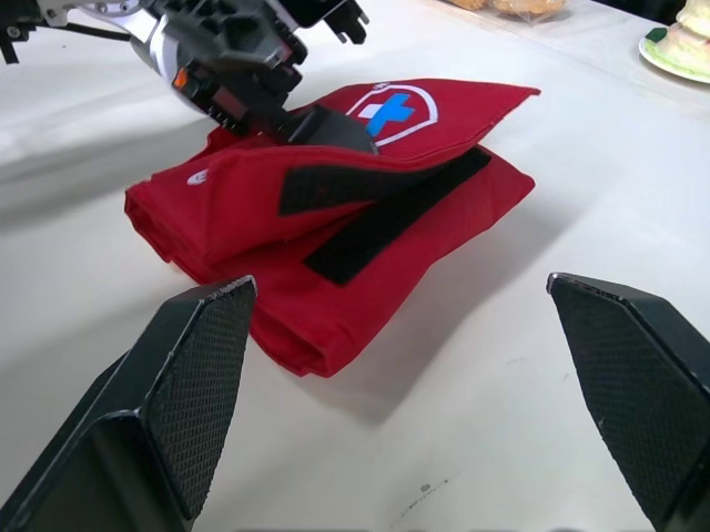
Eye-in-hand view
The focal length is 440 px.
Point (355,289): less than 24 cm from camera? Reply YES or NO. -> YES
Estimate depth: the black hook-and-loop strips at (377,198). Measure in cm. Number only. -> 21.0
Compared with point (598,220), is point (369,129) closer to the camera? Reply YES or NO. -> YES
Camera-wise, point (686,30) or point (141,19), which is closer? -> point (141,19)
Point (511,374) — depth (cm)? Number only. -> 20.8
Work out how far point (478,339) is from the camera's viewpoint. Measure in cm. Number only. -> 22.2
